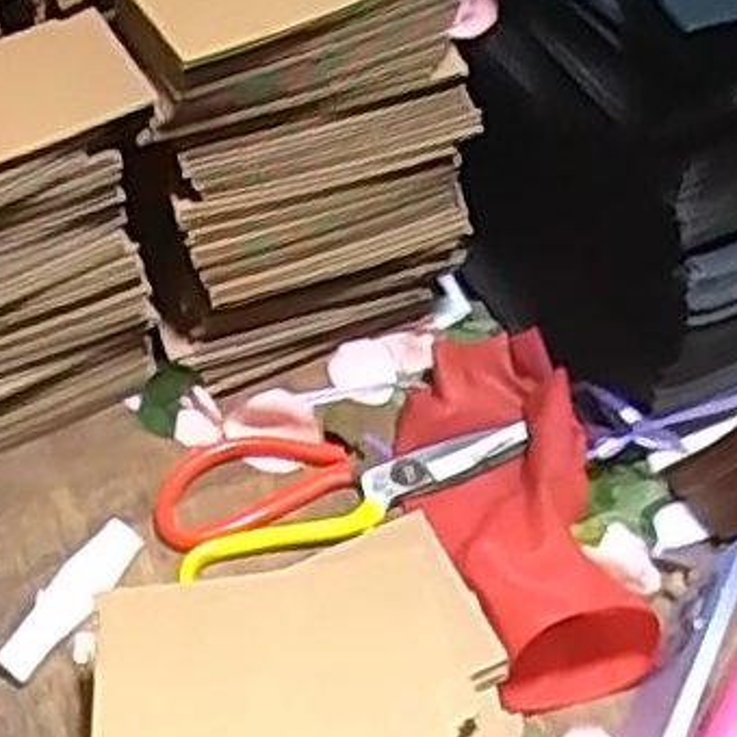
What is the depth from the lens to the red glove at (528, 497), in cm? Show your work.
Edge pixels: (450, 341), (586, 702)
Real span across the view ≈ 18.5 cm
Apparent span = sqrt((586 - 450)^2 + (702 - 341)^2) = 386 px
Focal length ≈ 1310 px
Depth = focal length * real span / apparent span = 1310 * 18.5 / 386 = 62.8 cm
